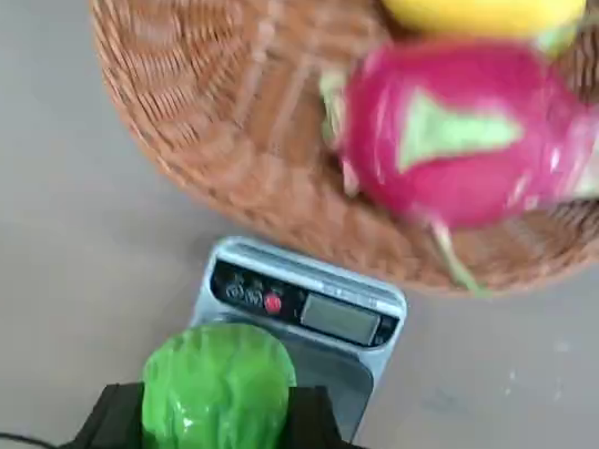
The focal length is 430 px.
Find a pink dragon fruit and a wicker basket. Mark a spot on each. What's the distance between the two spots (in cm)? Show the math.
Pink dragon fruit: at (459, 134), depth ≈ 17.8 cm
Wicker basket: at (211, 77), depth ≈ 29.0 cm
Offset across the image ≈ 13.5 cm
Depth offset = 29.0 − 17.8 = 11.2 cm
Distance = √(offset across the image² + depth offset²) = √(13.5² + 11.2²) = 17.5 cm
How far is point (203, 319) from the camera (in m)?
0.318
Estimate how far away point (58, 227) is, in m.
0.326
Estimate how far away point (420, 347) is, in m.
0.335
